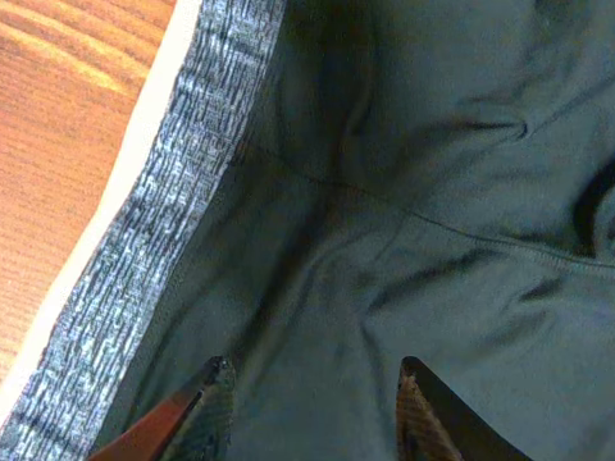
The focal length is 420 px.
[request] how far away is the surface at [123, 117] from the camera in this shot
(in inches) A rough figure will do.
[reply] Around 8 in
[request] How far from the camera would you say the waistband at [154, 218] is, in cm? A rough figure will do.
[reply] Around 20 cm
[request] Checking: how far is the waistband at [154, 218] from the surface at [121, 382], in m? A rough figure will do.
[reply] Around 0.08 m
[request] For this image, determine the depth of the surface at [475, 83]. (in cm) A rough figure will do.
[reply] Around 22 cm
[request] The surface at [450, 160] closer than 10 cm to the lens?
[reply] Nope
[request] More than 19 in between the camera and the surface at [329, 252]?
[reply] Nope
